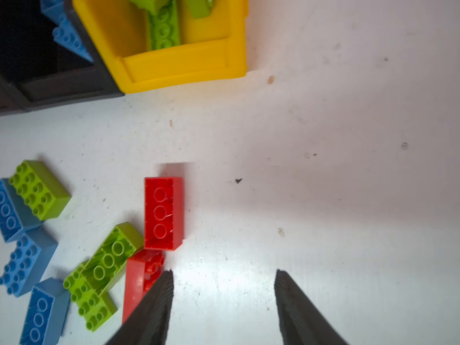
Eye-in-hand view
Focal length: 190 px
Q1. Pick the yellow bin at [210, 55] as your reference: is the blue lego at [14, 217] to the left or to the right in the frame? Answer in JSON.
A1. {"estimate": "left"}

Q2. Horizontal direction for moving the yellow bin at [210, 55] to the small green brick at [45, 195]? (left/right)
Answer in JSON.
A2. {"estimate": "left"}

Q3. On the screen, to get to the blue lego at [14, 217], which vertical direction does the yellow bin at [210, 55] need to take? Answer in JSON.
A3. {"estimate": "down"}

